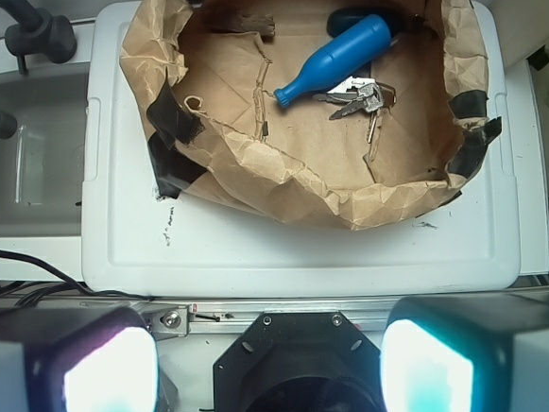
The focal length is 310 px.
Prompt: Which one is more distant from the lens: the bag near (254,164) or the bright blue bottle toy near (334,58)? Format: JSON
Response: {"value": "bright blue bottle toy"}

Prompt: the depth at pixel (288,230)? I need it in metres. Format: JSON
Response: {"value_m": 0.289}

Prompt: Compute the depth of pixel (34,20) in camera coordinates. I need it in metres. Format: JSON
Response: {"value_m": 0.256}

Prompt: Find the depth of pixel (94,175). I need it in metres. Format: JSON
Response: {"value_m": 0.290}

